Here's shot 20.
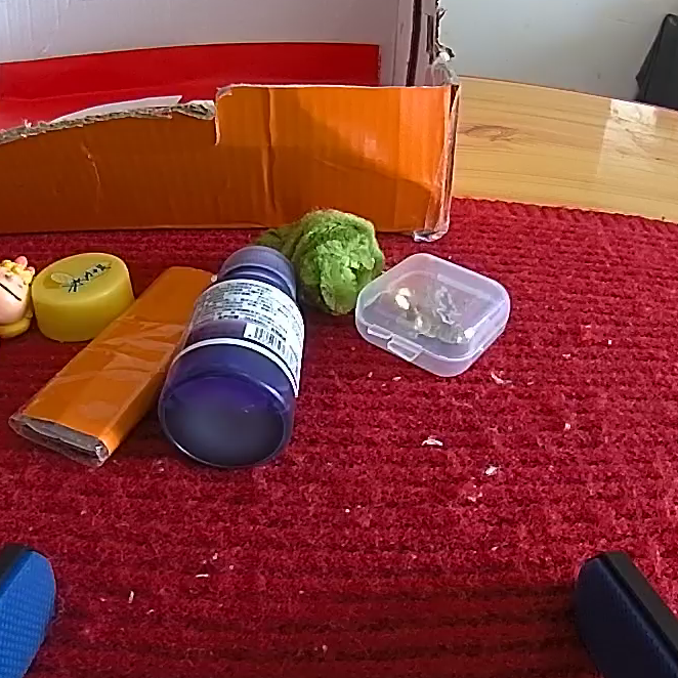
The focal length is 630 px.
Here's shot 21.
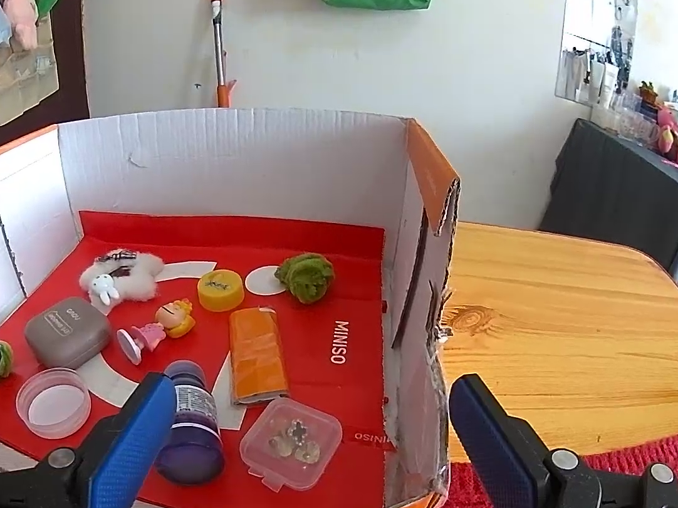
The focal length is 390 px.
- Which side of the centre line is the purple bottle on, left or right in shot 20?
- Left
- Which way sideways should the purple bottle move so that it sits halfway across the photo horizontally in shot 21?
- Right
